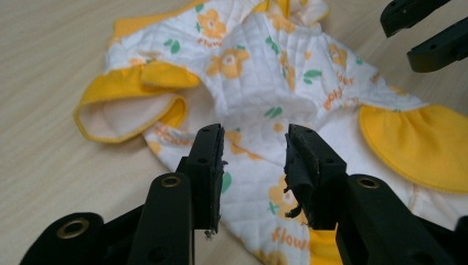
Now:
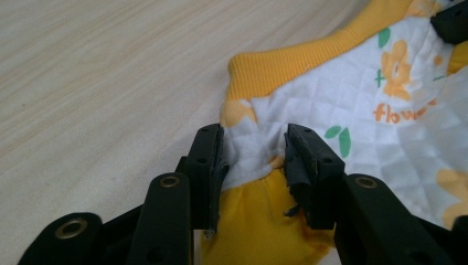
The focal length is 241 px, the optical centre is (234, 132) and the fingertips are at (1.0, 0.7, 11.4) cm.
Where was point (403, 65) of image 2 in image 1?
[218, 23]
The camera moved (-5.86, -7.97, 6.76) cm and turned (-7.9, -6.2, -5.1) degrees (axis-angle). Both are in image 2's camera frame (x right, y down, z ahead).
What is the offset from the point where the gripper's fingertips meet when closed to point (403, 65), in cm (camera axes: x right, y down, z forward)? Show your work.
In image 1: (218, 23)
Lens distortion: small
Without the rotation = (218, 23) rotated by (7.9, 6.2, 5.1) degrees = (256, -20)
Disparity in x = 256 - 403 = -147 px
Pixels from centre = 256 - 234 = 22 px
Depth = (focal length · move right - pixels from centre · move ahead) / disparity = (241 · (-5.86) - 22 · 6.76) / (-147) = (-1412.26 - 148.72) / (-147) = -1560.98 / (-147) = 10.6 cm
Right of the camera ≈ 7.6 cm
Down from the camera ≈ -3.0 cm
From the fingertips = (right, down, depth) - fingertips = (7.6, -3.0, 10.6) - (1.0, 0.7, 11.4) = (6.6, -3.7, -0.8) cm
Would closing now pinch that exact spot? no
